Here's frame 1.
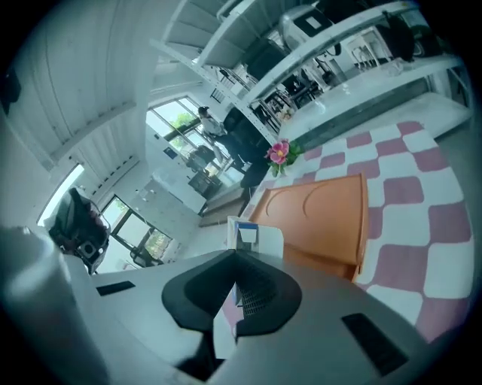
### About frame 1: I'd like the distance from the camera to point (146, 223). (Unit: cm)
262

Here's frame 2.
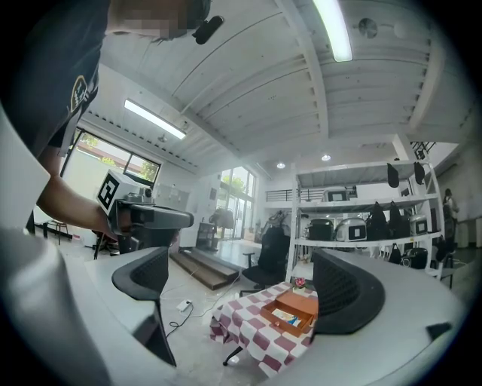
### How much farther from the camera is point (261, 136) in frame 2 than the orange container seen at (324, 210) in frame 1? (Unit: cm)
201

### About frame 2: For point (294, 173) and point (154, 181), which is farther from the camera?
point (154, 181)

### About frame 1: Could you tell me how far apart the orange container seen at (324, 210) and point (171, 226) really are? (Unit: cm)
319

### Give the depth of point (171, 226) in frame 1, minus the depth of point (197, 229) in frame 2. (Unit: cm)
-77

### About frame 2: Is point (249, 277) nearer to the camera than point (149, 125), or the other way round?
point (249, 277)

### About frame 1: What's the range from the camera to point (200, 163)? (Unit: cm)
387

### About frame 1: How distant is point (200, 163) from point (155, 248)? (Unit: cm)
307

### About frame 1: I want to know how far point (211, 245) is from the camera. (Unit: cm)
191

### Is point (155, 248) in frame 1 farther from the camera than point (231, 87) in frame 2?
yes

